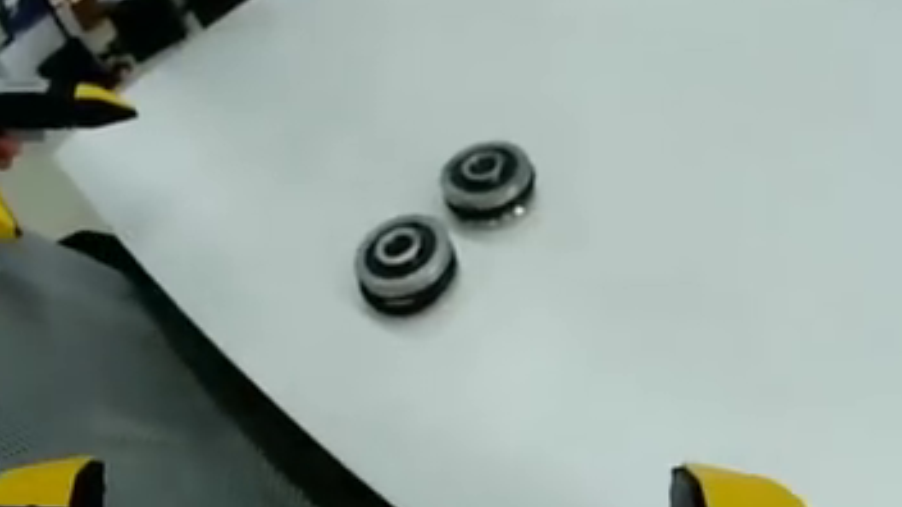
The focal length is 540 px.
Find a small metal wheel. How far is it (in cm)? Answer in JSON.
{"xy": [408, 257], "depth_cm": 21.5}
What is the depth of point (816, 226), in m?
0.174
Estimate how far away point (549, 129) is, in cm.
27.7
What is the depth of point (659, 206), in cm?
21.5
